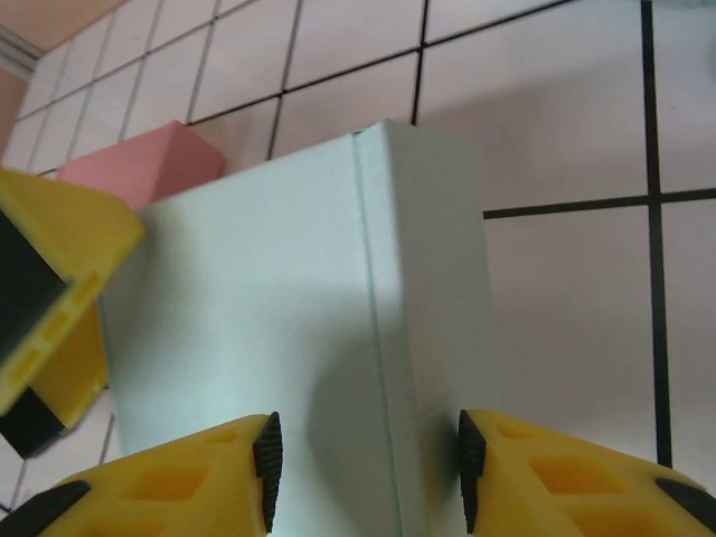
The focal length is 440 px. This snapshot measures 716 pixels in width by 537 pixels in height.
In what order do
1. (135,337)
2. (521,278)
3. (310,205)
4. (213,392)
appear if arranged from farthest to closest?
(521,278) → (135,337) → (213,392) → (310,205)

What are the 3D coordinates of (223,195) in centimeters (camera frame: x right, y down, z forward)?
(-3.4, -2.0, 11.3)

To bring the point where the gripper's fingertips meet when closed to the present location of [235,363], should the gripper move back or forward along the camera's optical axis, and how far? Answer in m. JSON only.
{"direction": "forward", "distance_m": 0.022}

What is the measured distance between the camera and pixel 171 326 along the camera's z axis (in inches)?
5.14

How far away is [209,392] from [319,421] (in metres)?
0.039

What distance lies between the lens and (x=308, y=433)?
10.2cm

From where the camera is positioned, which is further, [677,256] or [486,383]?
[677,256]

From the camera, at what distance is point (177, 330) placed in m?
0.129

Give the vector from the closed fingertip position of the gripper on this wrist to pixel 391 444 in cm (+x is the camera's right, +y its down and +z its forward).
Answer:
(0.5, 0.0, -0.4)

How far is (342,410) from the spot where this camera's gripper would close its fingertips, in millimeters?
8

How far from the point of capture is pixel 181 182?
10.62 inches

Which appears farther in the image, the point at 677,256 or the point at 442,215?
the point at 677,256

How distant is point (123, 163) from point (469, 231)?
256 mm

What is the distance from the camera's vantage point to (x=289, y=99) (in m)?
0.281

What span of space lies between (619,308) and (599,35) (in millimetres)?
116

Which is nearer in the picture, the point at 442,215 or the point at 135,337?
the point at 442,215

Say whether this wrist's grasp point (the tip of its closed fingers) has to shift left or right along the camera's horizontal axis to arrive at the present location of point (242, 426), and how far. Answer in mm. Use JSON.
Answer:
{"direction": "left", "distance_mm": 24}

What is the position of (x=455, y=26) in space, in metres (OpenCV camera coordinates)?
(0.050, -0.126, 0.224)

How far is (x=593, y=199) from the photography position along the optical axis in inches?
6.51

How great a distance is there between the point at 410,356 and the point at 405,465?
0.022m

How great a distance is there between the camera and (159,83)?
1.271 feet

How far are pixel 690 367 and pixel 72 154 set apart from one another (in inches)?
20.81

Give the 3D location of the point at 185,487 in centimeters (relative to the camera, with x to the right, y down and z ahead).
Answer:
(-2.8, 3.5, 7.2)

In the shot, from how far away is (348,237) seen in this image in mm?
91

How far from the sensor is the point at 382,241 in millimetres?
87

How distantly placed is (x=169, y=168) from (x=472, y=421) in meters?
0.242

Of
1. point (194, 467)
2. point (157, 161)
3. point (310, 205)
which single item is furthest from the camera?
point (157, 161)
